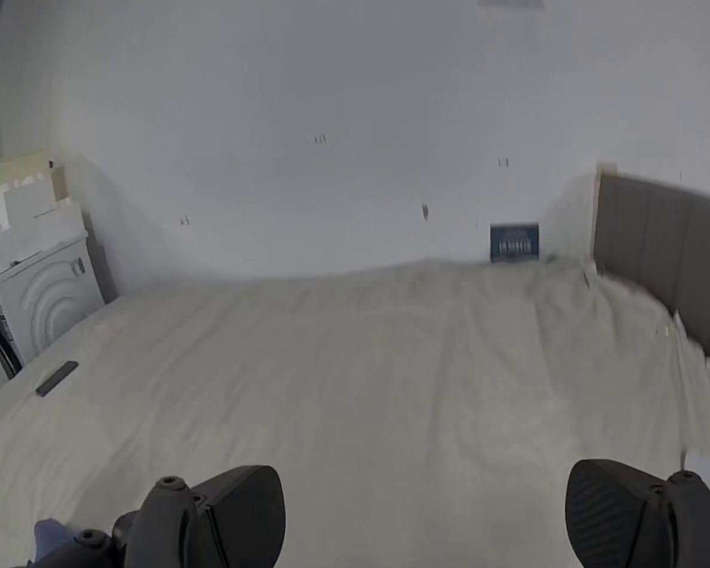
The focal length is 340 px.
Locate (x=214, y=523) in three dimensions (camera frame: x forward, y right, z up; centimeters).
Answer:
(6.4, -3.7, -5.5)

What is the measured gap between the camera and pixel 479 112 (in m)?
0.980

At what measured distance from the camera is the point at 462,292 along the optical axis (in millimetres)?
845

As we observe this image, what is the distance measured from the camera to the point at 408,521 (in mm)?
322

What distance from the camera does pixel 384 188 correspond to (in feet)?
3.745

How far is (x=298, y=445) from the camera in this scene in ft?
1.532

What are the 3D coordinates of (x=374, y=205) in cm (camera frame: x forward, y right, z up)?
(116.7, 6.2, 27.4)

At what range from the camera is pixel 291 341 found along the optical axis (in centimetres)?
76.3

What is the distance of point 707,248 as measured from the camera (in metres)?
0.384

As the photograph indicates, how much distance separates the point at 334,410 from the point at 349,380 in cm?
7.7

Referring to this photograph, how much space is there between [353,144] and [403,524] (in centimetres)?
109.0

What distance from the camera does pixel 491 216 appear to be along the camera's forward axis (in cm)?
109.2

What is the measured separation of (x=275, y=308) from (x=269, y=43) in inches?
36.89

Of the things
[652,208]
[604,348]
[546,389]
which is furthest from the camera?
[652,208]

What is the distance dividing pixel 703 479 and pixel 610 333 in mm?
370

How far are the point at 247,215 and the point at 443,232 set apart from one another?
2.444ft

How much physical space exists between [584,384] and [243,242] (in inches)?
49.01

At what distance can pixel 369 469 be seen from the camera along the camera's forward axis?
40.6cm

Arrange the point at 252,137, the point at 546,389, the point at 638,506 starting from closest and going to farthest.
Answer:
1. the point at 638,506
2. the point at 546,389
3. the point at 252,137

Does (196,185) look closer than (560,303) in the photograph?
No

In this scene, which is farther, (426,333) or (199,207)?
(199,207)

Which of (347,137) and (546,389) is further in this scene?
(347,137)

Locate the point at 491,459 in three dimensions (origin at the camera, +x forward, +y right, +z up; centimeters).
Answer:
(37.3, 17.0, -22.9)
